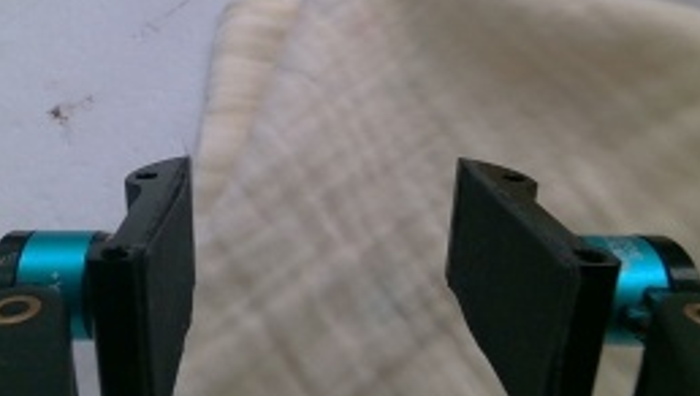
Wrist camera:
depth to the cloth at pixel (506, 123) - 17.6cm.
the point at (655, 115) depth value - 17.6cm.
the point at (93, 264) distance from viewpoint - 6.8cm.
